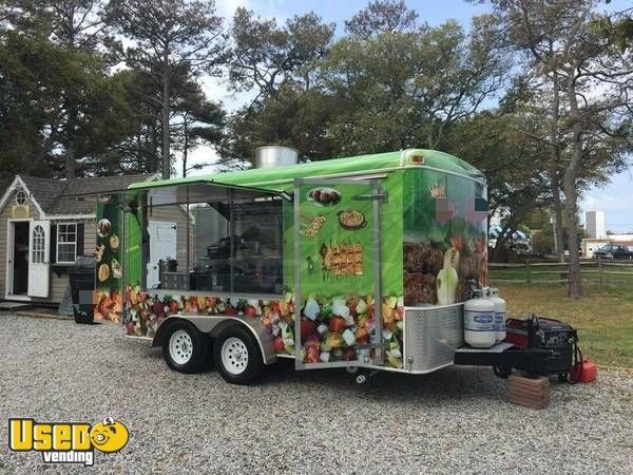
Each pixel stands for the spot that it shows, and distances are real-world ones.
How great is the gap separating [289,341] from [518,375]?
7.90 feet

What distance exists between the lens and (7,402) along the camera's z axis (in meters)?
5.41

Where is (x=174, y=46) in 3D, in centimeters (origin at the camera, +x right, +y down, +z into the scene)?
(-750, -1007, 2866)

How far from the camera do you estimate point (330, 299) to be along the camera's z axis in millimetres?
5516

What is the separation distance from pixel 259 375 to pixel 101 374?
2.08 m

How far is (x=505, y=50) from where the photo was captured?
17.8 m

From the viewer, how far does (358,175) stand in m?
5.56

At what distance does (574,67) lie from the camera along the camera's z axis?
15.4 meters

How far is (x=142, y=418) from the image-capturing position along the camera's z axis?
496 centimetres

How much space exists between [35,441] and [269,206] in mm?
3260

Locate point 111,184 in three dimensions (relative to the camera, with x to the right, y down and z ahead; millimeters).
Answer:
(-5228, -1357, 13805)

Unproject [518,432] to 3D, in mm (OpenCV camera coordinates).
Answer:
(1722, 1659, 4617)

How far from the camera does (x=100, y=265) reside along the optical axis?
8039mm

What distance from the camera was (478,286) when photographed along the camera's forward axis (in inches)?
244

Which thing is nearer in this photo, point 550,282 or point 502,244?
point 550,282

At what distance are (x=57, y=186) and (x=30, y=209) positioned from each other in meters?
1.17

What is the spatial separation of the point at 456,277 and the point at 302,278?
1.63m

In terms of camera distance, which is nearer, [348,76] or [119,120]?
[119,120]

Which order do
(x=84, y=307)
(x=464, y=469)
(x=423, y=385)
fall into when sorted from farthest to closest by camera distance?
(x=84, y=307)
(x=423, y=385)
(x=464, y=469)

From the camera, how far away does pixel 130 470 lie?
387cm

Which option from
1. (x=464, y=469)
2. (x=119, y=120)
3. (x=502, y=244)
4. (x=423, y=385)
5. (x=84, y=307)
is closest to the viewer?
(x=464, y=469)

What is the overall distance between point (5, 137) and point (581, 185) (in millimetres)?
30277

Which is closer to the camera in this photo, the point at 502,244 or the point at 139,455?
the point at 139,455
